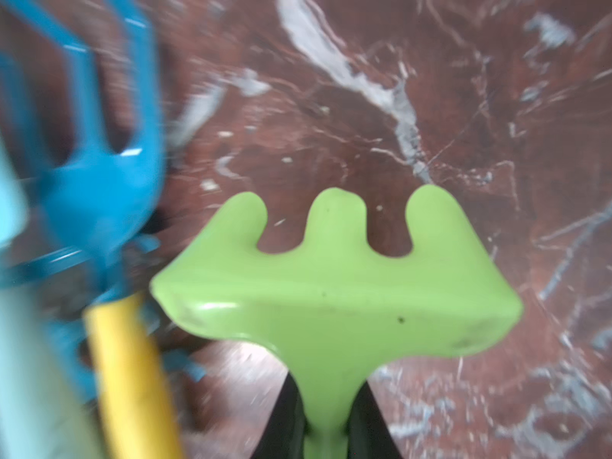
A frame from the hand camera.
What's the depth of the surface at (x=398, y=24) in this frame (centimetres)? 8.9
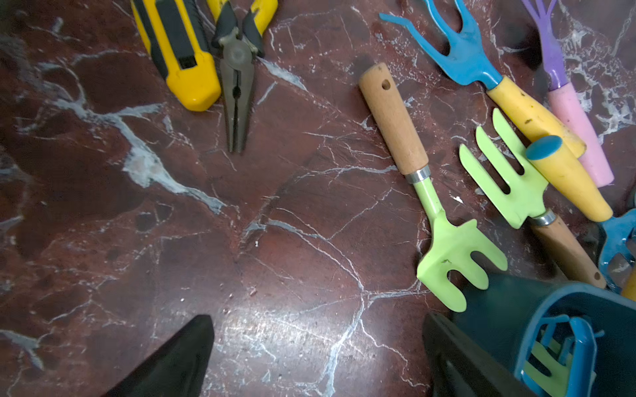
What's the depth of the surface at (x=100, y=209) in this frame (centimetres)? 14.1
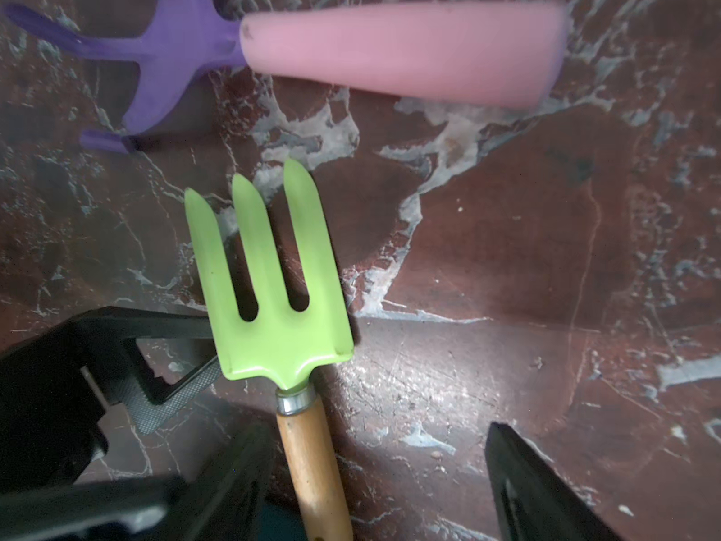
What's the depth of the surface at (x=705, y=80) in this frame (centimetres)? 8.4
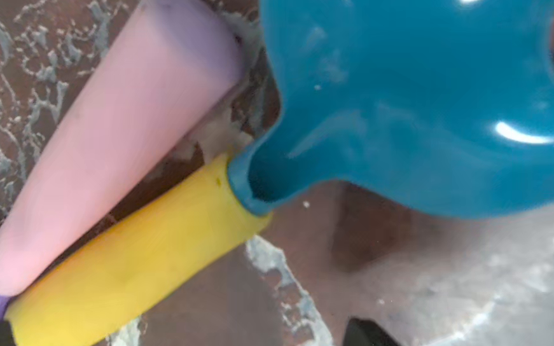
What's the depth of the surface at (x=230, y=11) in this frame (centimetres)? 9.5
